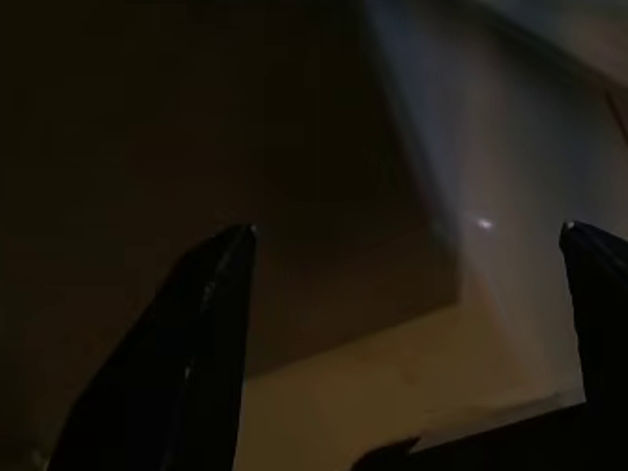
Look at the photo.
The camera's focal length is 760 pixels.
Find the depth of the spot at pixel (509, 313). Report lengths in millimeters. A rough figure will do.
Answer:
761
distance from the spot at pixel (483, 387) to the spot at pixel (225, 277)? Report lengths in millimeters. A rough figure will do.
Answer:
697
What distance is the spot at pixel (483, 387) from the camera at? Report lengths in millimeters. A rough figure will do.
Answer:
757
